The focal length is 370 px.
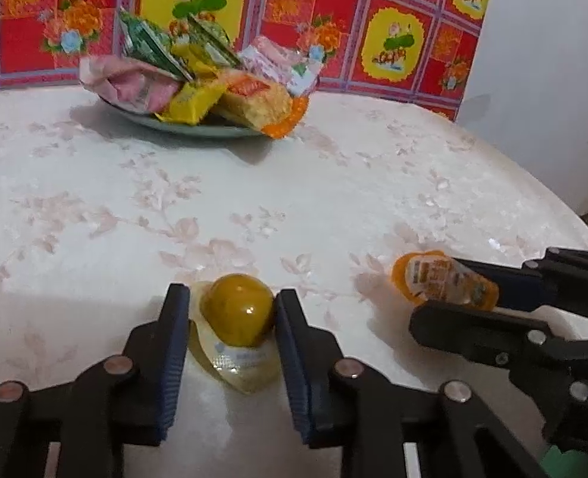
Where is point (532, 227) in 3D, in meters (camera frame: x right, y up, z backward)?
(0.208, 0.004, -0.266)

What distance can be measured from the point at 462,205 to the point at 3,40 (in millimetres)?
460

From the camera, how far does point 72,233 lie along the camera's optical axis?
0.474ft

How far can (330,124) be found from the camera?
1.110 feet

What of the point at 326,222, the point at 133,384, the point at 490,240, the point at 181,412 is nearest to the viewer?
the point at 133,384

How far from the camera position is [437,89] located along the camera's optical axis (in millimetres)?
562

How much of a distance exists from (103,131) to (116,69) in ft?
0.199

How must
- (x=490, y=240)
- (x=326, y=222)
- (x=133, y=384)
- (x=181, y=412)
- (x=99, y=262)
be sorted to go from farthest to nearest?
(x=490, y=240)
(x=326, y=222)
(x=99, y=262)
(x=181, y=412)
(x=133, y=384)

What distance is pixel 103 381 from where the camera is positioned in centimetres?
6.9

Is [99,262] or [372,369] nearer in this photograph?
[372,369]

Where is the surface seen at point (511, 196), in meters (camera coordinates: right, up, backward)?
(0.209, 0.033, -0.300)

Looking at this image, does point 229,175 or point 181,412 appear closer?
point 181,412

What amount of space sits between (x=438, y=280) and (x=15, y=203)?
0.663ft

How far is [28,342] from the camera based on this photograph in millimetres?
98

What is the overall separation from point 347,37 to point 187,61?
0.282m

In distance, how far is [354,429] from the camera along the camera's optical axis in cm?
6.8

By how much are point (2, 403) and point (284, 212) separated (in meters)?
0.166

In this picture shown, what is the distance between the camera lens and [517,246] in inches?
9.31

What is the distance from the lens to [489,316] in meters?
0.115

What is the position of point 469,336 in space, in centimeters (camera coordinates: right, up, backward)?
(6.4, -3.5, -11.7)

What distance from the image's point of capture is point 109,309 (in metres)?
0.122

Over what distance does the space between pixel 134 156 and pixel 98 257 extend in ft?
0.315
